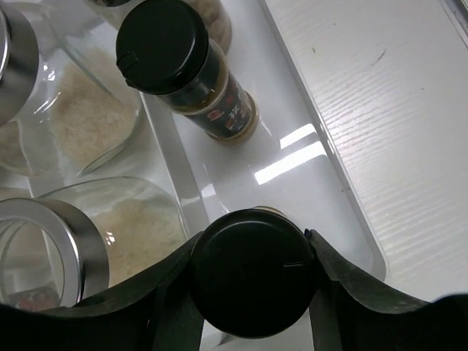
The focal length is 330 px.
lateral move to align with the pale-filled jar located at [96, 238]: left 6.9 cm
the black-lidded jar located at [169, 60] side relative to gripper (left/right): left
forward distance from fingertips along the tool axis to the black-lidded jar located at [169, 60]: 3.7 cm
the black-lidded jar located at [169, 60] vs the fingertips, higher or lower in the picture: higher
